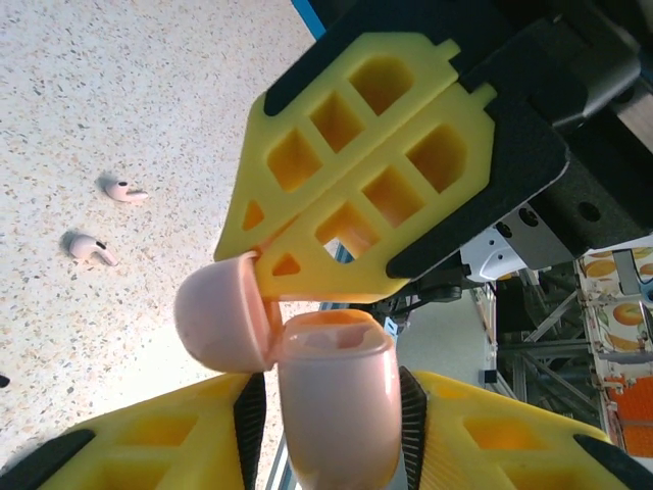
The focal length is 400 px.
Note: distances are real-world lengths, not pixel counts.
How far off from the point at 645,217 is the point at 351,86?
7.4 centimetres

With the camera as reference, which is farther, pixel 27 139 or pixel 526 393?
pixel 526 393

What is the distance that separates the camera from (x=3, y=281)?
0.755 ft

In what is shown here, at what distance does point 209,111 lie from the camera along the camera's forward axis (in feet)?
1.271

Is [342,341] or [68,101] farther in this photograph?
[68,101]

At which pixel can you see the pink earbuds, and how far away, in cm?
(122, 190), 28.8 cm

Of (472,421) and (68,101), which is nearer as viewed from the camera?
(472,421)

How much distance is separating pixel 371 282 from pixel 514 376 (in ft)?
12.509

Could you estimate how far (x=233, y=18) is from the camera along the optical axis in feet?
1.462

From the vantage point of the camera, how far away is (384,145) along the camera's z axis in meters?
0.077

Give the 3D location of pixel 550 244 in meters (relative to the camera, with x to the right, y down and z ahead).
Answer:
(0.065, 0.000, 0.114)

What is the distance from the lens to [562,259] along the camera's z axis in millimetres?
114

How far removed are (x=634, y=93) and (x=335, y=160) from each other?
6.3 centimetres

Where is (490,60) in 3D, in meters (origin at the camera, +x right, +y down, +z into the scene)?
(0.030, -0.034, 0.072)

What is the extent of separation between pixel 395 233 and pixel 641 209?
0.203ft

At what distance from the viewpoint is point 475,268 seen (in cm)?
44.0

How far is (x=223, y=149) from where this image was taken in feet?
1.285

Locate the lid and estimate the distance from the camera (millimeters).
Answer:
[219, 322], 67 millimeters

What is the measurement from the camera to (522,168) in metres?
0.071
